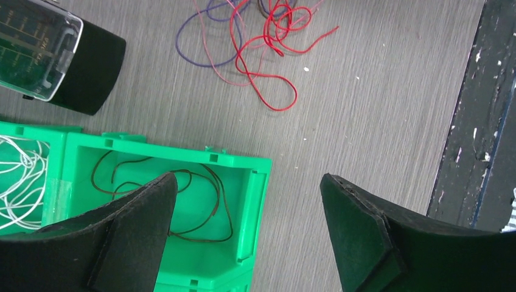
Report the distance the green tray located at [258, 182] lies ahead of the fingertips along the gripper's heading. I need it in mm. Roughly is fine. Answer in a sentence.
Answer:
Ignoring sideways offset, the green tray located at [258, 182] is ahead of the fingertips along the approach axis by 63 millimetres.
Measure the sideways offset of the green tray located at [258, 182] from the jaws. I need it in mm. Roughly is fine. Answer in a sentence.
Answer:
In the left-right direction, the green tray located at [258, 182] is displaced from the claw by 4 millimetres right.
